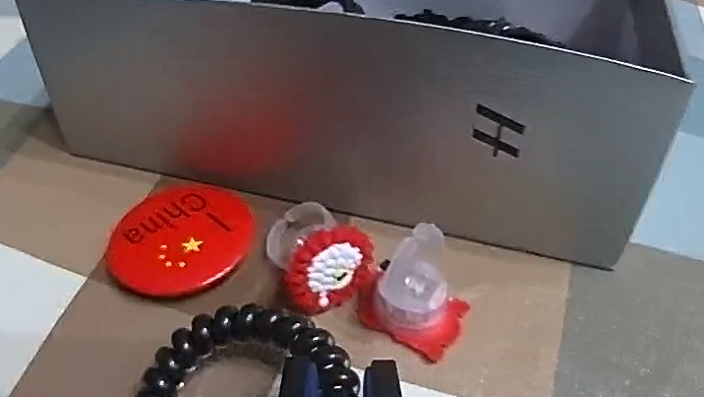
Which is the smaller object in reality, the red China badge or the open silver box at x=356, y=118?
(A) the red China badge
(B) the open silver box
Answer: (A) the red China badge
To reach the open silver box at x=356, y=118 in this image, which way should the red China badge go vertically?
(A) down
(B) up
Answer: (B) up
Against the red China badge, is the open silver box at x=356, y=118 positioned right or left in this shot?
(A) left
(B) right
Answer: (B) right
